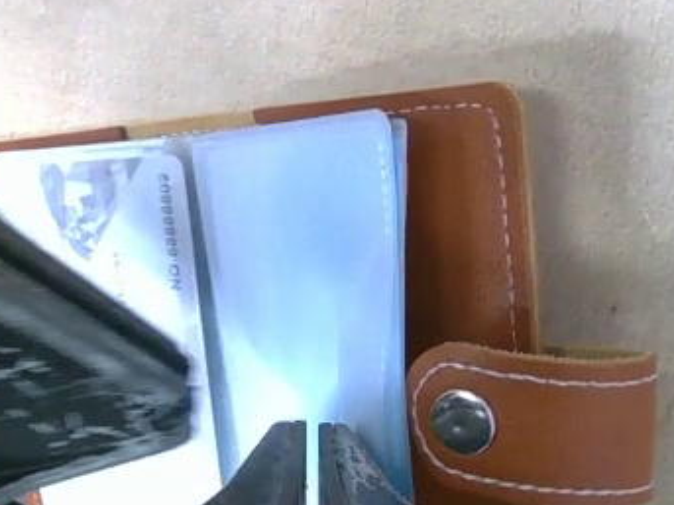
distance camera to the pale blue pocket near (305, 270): 151 millimeters
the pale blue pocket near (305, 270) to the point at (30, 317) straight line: 51 millimeters
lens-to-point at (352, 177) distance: 142 millimeters
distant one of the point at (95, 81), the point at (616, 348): the point at (95, 81)
